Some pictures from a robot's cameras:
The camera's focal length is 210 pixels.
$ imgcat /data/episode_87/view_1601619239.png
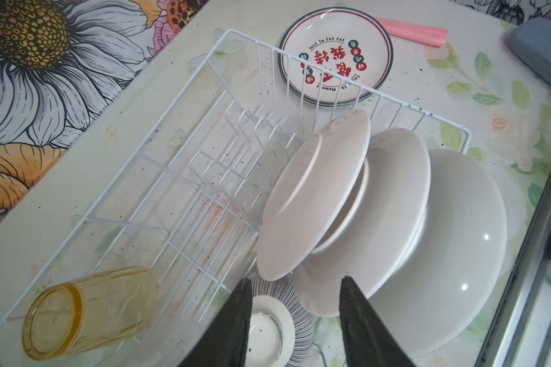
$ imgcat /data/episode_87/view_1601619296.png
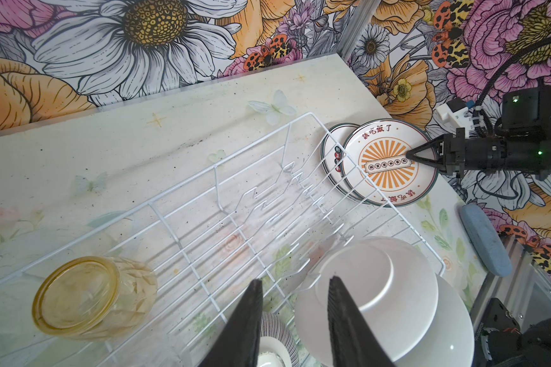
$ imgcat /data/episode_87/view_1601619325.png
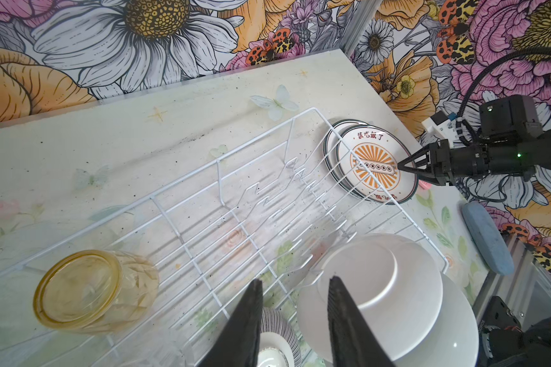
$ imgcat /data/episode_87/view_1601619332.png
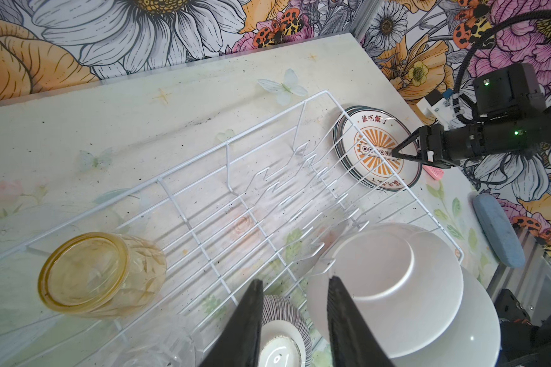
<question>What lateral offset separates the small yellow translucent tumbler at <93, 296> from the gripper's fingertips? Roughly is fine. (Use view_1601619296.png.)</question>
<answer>left 0.19 m</answer>
